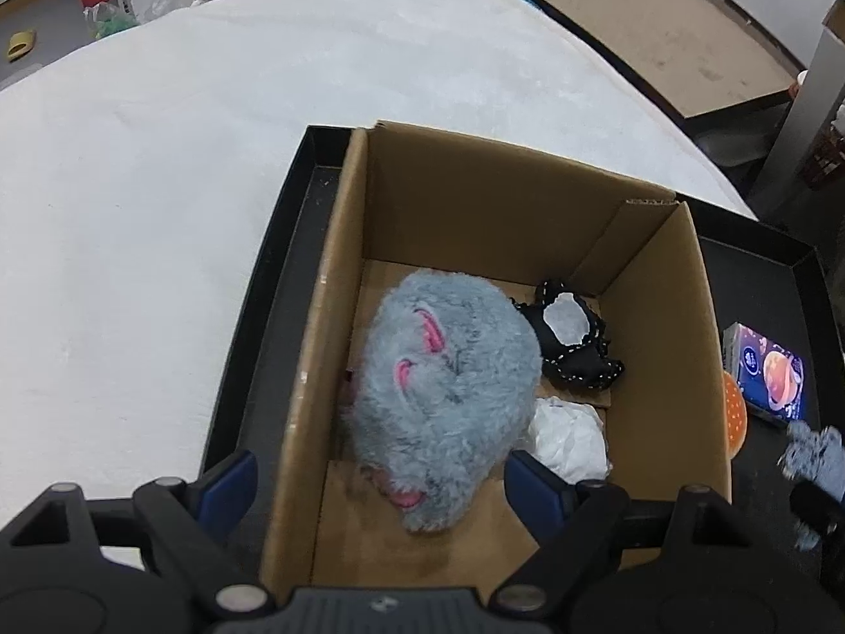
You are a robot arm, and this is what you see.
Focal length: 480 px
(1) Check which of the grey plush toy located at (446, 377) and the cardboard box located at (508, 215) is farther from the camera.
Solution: The cardboard box.
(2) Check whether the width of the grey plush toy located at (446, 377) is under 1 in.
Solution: No.
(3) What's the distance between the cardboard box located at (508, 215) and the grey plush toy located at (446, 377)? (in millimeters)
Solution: About 91 mm.
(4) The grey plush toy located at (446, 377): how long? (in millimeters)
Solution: About 103 mm.
